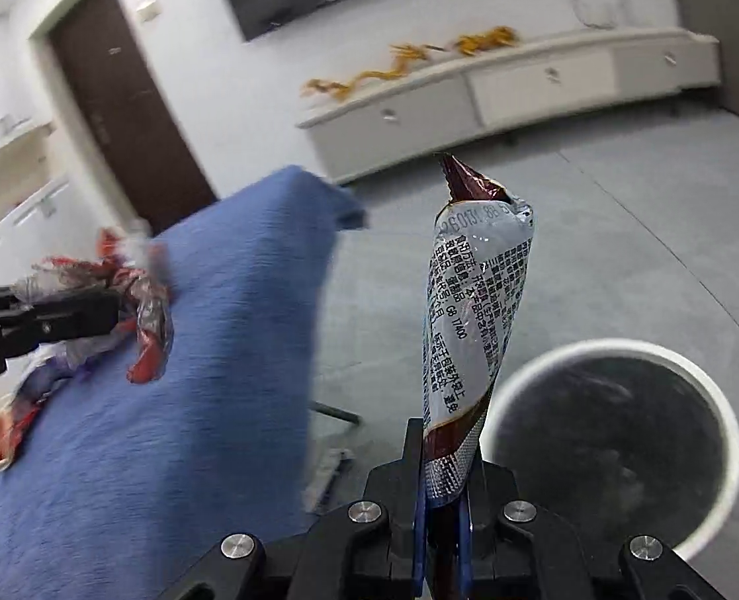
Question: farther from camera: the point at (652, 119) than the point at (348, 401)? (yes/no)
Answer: Yes

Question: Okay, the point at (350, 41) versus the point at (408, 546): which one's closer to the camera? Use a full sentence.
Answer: The nearer to the camera, of the point at (350, 41) and the point at (408, 546), is the point at (408, 546).

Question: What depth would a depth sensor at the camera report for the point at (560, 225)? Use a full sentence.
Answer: The distance from the camera to the point at (560, 225) is 99.1 centimeters.

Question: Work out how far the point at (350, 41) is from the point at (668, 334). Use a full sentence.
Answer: Going straight from the point at (350, 41) to the point at (668, 334) covers 156.3 centimeters.

